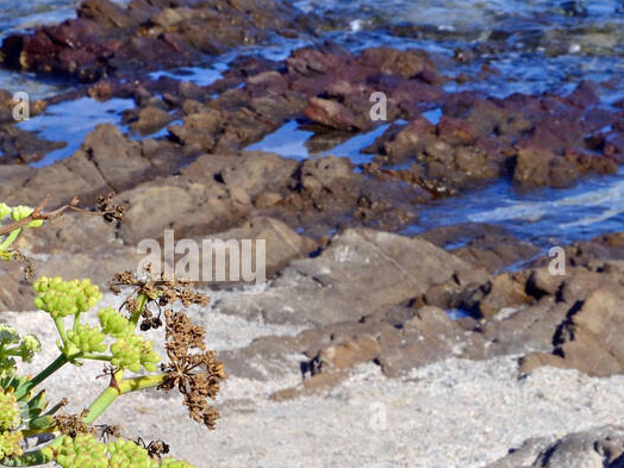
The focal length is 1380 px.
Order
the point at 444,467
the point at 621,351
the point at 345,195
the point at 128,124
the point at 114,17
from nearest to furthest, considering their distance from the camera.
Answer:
the point at 444,467
the point at 621,351
the point at 345,195
the point at 128,124
the point at 114,17

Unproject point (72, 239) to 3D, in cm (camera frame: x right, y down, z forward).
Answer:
(-209, 5, 1188)

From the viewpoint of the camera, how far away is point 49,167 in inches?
550

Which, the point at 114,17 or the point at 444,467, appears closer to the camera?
the point at 444,467

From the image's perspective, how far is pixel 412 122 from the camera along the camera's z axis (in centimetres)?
1590

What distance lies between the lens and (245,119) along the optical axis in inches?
654

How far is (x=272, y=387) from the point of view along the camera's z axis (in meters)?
9.72

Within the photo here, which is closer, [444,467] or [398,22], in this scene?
[444,467]

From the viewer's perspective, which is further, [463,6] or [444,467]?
[463,6]

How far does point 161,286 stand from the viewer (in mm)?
2722

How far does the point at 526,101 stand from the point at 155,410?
30.9 ft

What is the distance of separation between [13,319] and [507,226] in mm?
5325

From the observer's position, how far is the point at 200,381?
276 centimetres

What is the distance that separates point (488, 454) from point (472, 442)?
207 mm

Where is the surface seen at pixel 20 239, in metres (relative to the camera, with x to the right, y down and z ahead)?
(-0.67, 0.01, 3.14)

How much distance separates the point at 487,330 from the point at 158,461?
26.2ft

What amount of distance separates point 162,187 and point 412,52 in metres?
7.35

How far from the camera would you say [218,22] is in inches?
839

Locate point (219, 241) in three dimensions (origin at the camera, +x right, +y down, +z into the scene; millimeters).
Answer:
(-803, 62, 11954)

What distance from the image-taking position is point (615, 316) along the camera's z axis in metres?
10.7

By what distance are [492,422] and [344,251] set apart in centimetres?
294

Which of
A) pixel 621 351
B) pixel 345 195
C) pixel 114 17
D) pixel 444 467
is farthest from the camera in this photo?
pixel 114 17

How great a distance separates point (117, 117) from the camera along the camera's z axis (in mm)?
17153
